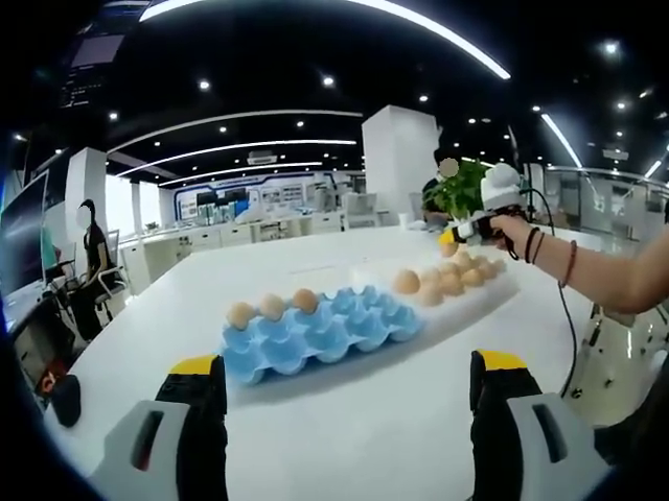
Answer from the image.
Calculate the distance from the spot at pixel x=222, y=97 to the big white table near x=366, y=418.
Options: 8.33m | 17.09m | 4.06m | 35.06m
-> 4.06m
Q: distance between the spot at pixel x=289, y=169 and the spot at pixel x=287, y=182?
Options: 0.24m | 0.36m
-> 0.36m
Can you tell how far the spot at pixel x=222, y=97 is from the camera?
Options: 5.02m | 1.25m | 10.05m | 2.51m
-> 2.51m
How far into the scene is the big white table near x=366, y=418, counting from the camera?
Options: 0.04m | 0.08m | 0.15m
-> 0.15m
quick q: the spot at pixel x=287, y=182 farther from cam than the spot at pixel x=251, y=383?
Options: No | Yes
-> Yes
